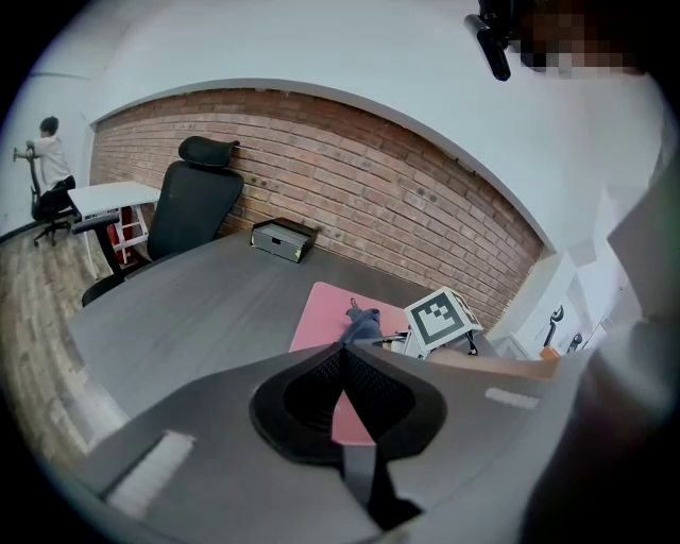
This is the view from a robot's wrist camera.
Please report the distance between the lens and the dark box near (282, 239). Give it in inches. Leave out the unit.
21.4
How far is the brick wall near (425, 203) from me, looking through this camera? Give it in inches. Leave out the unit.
27.7
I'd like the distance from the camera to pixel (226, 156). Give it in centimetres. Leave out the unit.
53.5
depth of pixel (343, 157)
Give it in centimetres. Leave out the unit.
64.8
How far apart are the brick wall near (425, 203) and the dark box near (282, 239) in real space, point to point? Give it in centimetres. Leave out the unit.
67.5
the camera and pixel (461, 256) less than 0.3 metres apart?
no
